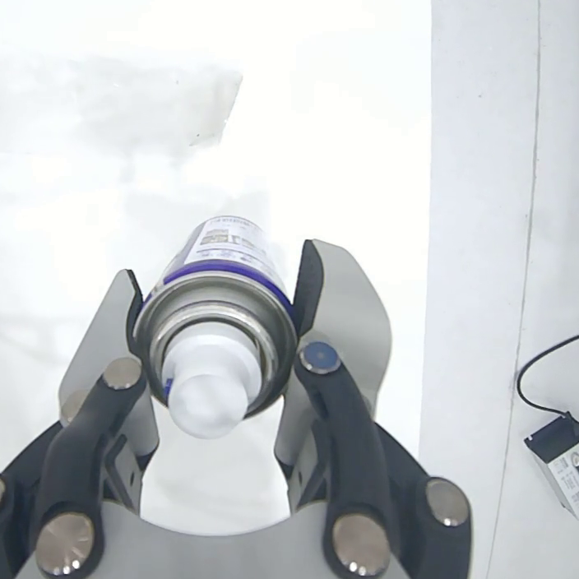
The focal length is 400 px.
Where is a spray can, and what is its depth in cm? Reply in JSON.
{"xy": [215, 337], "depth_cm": 8.8}
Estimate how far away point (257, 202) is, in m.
0.215
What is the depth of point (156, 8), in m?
0.192
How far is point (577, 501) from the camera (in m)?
0.817
